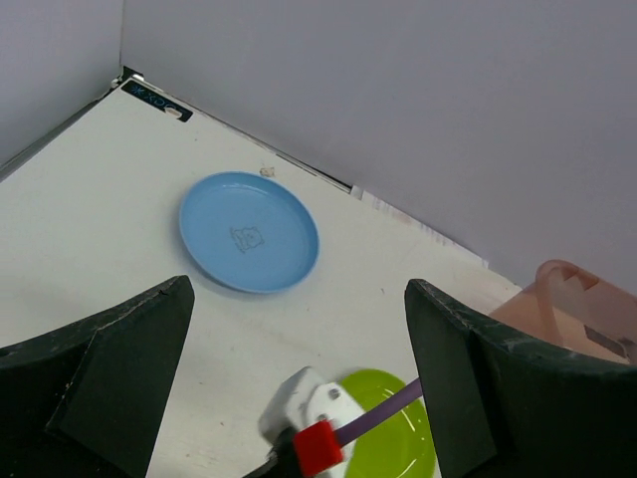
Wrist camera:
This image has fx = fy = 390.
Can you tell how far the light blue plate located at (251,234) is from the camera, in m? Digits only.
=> 0.555
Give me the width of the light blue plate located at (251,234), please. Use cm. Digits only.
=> 19.7
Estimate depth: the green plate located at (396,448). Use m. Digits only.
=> 0.465
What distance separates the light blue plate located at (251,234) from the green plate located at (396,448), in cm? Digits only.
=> 33.1
